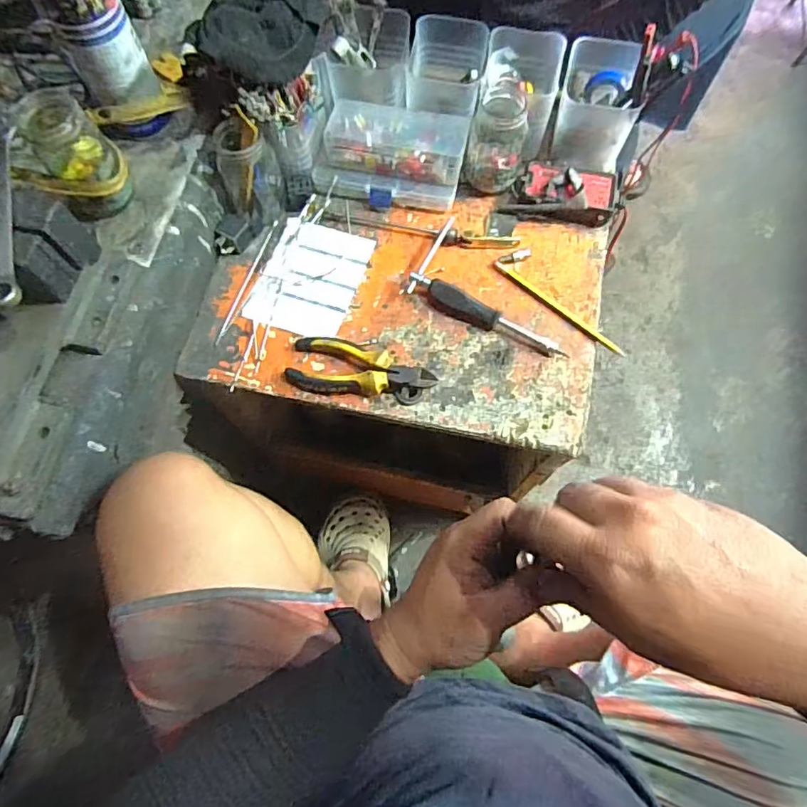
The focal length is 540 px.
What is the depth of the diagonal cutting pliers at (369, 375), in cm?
56.4
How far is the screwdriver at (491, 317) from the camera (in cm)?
58.1
